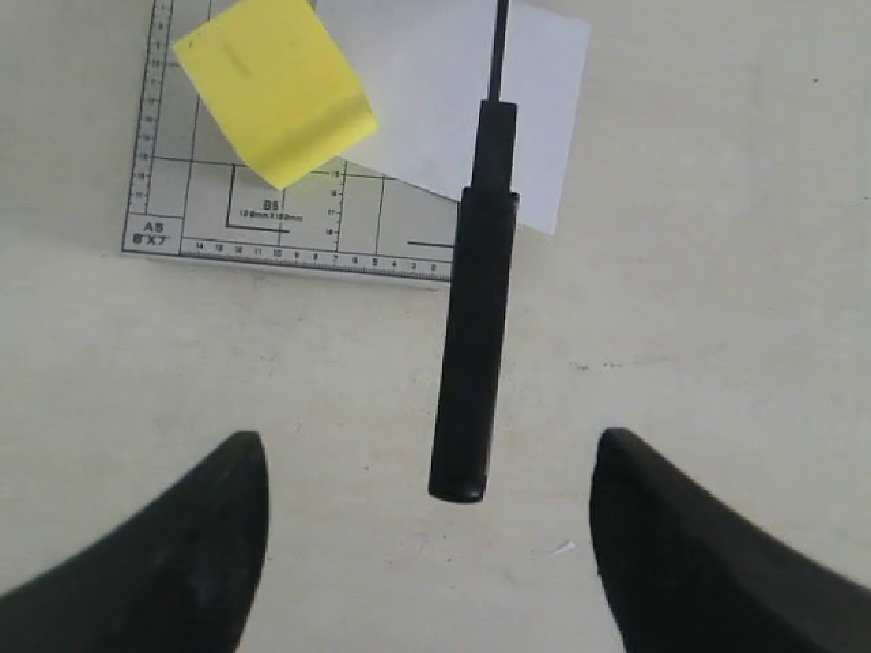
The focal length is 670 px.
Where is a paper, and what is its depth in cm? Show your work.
Position in the image: (282, 94)
Edges: (218, 122), (336, 47)
Apparent size = √((336 - 218)² + (122 - 47)²) = 140 px
Physical size ≈ 5.9 cm
Depth = focal length · physical size / apparent size = 670 · 5.9 / 140 = 28.2 cm
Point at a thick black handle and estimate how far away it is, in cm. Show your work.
Position in the image: (487, 214)
Edges: (455, 501), (490, 194)
Apparent size = √((490 - 455)² + (501 - 194)²) = 309 px
Physical size ≈ 9.8 cm
Depth = focal length · physical size / apparent size = 670 · 9.8 / 309 = 21.2 cm
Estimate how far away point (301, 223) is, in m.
0.342
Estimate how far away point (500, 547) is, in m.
0.363
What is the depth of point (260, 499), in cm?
11.1
